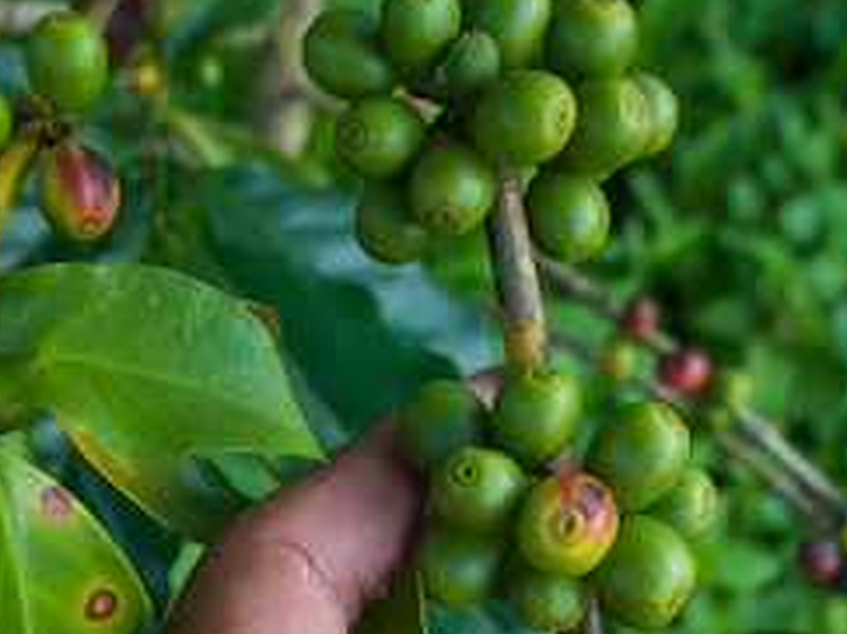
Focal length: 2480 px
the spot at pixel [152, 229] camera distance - 39 cm
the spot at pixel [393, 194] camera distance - 32 cm
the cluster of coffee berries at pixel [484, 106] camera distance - 30 cm
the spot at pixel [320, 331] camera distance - 38 cm
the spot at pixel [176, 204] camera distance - 40 cm
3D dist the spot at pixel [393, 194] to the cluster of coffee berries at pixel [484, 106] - 2 cm
